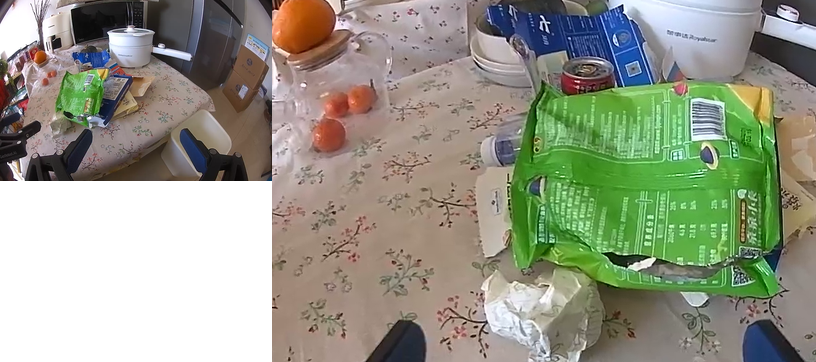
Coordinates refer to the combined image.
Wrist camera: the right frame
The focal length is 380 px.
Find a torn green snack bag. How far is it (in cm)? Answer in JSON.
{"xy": [643, 182], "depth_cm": 24.1}
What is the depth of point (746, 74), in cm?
51.7
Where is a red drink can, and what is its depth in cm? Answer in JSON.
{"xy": [588, 74], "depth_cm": 32.7}
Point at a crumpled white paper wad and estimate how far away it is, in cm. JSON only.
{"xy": [545, 314], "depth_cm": 20.7}
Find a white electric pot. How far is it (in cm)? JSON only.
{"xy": [689, 0], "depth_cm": 38.4}
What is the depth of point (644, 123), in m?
0.255
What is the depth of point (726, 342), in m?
0.244
